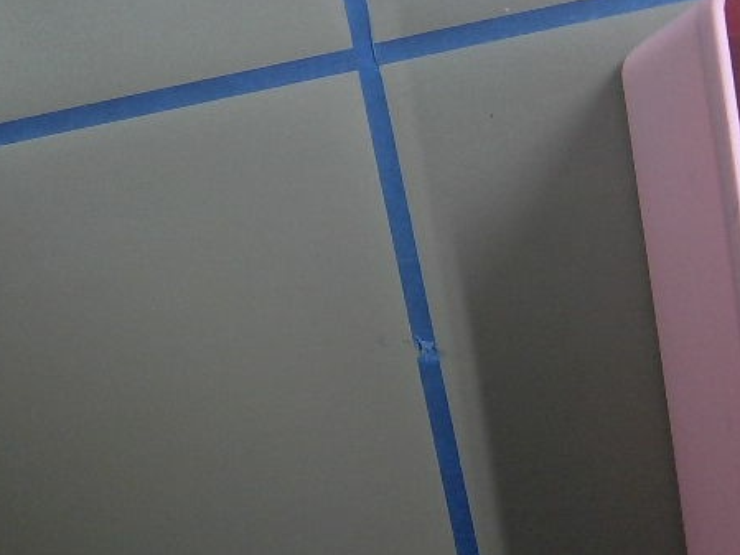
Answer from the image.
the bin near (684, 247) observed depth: 30.9cm.
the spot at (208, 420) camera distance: 36.0cm.
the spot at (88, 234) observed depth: 34.6cm.
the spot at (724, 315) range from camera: 28.1cm.
